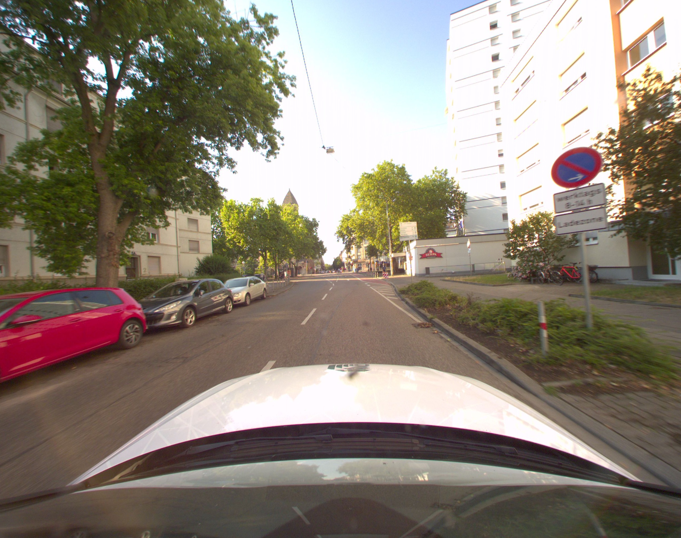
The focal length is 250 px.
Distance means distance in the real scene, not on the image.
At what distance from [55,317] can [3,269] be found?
698 inches

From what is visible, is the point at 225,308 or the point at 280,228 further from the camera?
the point at 280,228

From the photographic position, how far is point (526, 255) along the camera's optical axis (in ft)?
48.4

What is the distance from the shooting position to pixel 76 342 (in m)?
4.54

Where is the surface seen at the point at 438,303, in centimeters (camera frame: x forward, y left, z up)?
(866, -317, -120)

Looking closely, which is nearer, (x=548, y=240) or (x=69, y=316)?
(x=69, y=316)

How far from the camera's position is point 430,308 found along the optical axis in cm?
850

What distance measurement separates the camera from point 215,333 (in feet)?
22.1

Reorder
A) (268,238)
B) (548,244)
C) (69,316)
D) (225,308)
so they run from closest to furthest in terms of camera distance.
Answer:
(69,316), (225,308), (548,244), (268,238)

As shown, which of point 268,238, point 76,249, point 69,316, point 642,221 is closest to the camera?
point 69,316

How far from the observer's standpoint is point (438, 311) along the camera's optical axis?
26.7 feet

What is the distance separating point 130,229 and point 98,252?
6.37ft

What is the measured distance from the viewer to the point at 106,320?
16.9ft

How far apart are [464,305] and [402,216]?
30.8m

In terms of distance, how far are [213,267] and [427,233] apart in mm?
30525

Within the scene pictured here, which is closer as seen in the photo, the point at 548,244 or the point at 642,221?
the point at 642,221

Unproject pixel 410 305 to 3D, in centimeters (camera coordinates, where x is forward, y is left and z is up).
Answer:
(1006, -257, -147)

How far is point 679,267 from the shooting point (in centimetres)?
1003

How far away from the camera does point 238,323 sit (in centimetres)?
809

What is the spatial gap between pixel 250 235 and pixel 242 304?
37.4 metres

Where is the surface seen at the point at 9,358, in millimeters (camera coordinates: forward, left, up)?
(3612, 4754, -1276)

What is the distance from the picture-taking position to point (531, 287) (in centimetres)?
1220

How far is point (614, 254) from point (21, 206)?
24424 millimetres
